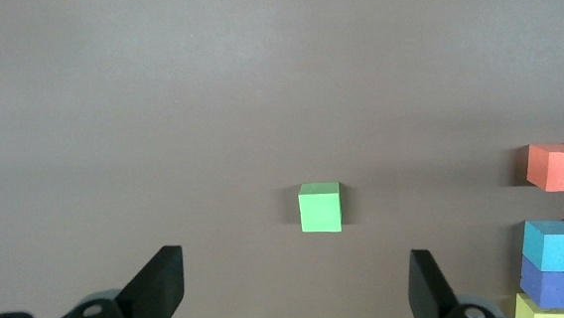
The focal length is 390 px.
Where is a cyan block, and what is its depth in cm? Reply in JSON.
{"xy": [552, 243], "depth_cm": 57.2}
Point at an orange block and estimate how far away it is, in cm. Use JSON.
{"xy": [559, 167], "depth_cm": 54.9}
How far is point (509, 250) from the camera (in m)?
0.636
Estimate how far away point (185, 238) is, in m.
0.649
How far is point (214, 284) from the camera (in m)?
0.659
